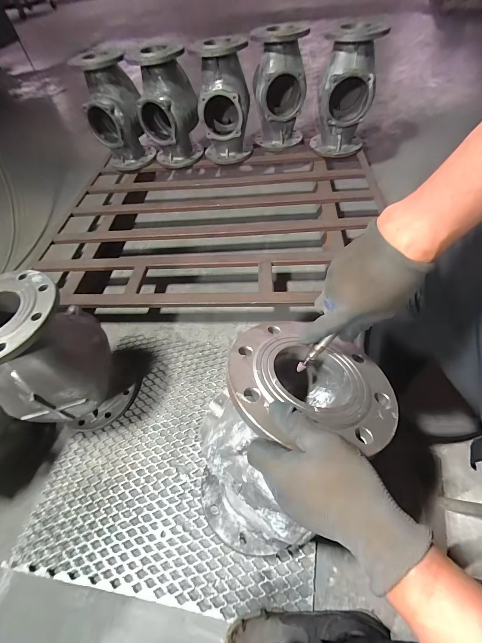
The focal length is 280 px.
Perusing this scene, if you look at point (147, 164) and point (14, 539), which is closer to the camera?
point (14, 539)

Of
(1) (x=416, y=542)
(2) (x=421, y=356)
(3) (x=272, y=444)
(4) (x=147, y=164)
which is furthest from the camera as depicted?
(4) (x=147, y=164)

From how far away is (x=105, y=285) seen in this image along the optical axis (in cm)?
106.7

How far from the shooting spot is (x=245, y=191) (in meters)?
1.224

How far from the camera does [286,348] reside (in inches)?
15.56

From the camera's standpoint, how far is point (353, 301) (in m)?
0.299

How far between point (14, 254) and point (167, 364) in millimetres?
910

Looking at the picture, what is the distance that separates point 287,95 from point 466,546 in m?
1.534

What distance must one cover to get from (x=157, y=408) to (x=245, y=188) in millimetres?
953

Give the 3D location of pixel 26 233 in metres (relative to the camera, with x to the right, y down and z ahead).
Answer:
(-0.887, -0.363, 1.165)

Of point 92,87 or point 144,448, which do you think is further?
point 92,87

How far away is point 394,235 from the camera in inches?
10.56

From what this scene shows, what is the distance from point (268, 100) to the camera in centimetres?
119.5

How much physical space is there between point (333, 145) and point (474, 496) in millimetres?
1271

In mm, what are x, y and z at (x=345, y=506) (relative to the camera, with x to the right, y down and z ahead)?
(81, 145, 220)

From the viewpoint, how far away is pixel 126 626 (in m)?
0.524

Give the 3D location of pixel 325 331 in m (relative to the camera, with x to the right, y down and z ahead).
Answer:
(0.104, 0.012, 0.346)

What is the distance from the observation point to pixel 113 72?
104.2cm

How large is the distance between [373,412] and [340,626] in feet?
1.166

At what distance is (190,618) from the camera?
0.512 metres

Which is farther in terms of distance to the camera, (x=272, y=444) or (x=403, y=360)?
(x=403, y=360)

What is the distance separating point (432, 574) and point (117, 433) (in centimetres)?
70.4

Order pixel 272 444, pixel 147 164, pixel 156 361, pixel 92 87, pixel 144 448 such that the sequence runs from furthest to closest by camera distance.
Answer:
1. pixel 147 164
2. pixel 92 87
3. pixel 156 361
4. pixel 144 448
5. pixel 272 444
